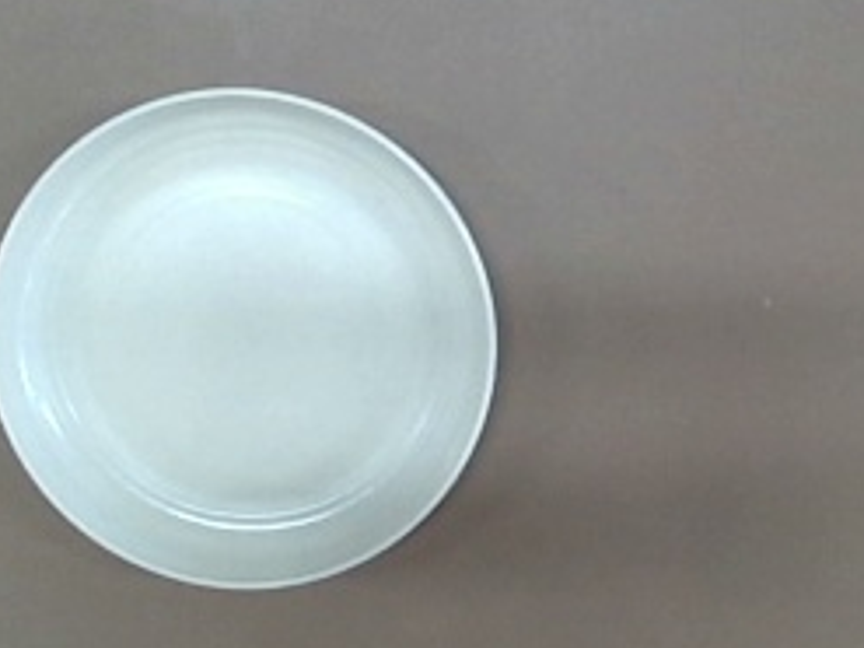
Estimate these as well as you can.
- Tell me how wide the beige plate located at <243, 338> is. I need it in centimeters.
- I'd estimate 19.8 cm.
